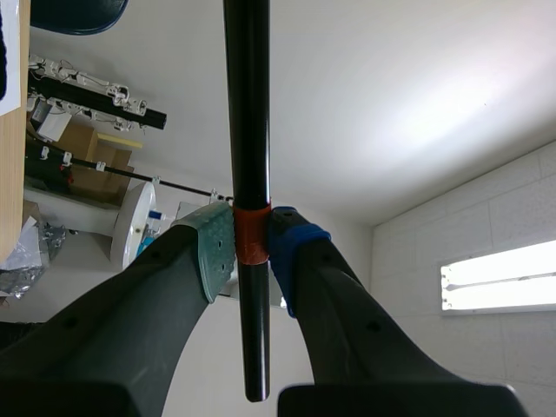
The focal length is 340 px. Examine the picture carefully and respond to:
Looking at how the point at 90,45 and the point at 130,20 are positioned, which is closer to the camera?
the point at 130,20

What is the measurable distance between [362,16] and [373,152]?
92.1cm

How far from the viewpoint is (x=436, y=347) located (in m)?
2.076

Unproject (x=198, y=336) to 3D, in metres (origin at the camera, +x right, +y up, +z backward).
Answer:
(-0.639, -0.979, -2.545)

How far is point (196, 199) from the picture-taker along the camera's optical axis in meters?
2.695

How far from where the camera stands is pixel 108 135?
7.315 ft

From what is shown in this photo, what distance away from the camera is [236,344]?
2.630 m

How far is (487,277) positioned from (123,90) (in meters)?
2.107

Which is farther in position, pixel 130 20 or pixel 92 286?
pixel 92 286

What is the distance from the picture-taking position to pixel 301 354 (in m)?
2.751

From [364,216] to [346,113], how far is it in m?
1.414

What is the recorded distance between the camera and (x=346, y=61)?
1.419m

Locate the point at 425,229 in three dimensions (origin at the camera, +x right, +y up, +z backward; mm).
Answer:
(1030, -169, -2464)

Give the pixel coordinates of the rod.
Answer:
(246, 130)

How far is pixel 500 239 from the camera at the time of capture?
1.818 metres

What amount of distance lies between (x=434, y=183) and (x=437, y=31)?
1.223 metres

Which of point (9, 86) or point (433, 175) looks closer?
point (9, 86)

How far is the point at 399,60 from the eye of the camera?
1.374 metres
